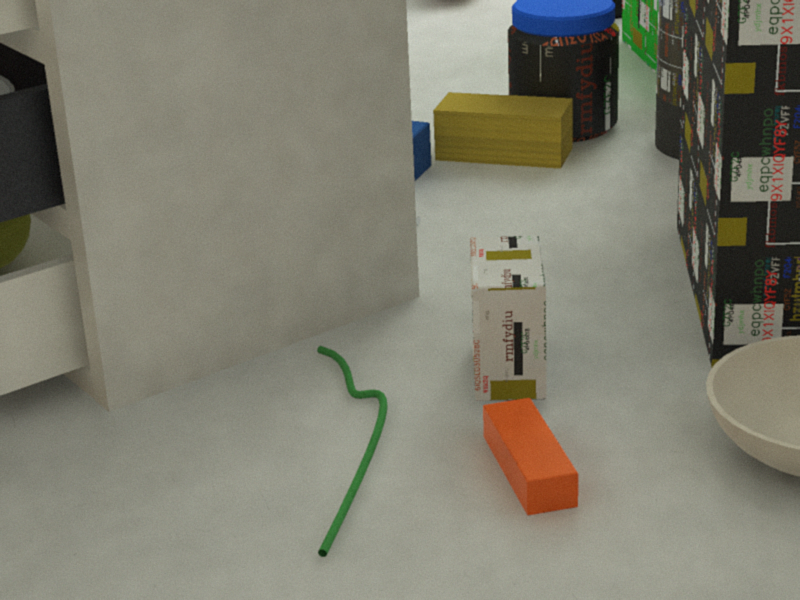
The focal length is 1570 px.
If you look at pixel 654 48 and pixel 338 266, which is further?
pixel 654 48

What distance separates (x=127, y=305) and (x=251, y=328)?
0.08m

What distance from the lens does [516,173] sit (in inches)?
43.87

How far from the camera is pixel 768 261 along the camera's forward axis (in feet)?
2.67

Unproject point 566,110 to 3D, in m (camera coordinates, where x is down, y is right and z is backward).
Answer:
(-0.135, 0.119, -1.119)

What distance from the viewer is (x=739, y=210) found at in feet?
2.63

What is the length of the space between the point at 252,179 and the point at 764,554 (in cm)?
33.2

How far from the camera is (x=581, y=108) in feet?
3.77

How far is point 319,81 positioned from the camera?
2.767 feet

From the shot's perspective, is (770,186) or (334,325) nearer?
(770,186)

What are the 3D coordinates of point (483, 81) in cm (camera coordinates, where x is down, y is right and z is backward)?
(-18.2, 6.9, -130.6)

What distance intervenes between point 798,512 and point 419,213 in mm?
409

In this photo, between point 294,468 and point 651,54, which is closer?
point 294,468

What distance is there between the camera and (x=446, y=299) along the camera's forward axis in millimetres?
935

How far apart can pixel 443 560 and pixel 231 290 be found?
0.23m

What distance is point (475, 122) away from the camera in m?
1.12

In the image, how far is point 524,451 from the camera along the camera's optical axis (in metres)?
0.74
